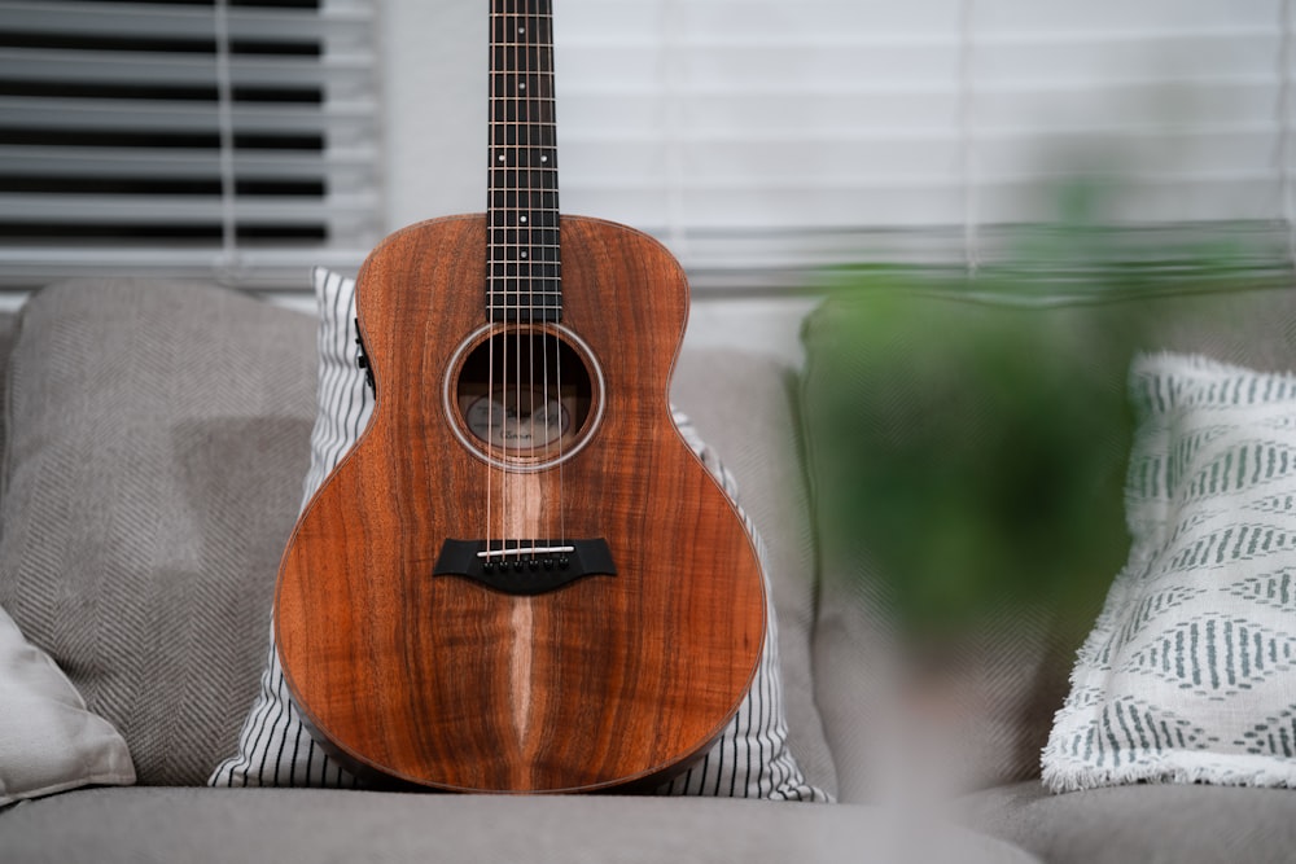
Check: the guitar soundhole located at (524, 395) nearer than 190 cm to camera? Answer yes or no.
yes
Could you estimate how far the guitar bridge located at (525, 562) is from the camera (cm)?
107.8 cm
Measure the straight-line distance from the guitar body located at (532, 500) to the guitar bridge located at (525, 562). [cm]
4.7 cm
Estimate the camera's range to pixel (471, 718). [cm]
104.3 cm
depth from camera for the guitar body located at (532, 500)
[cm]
108.8 cm
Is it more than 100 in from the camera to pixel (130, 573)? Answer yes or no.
no
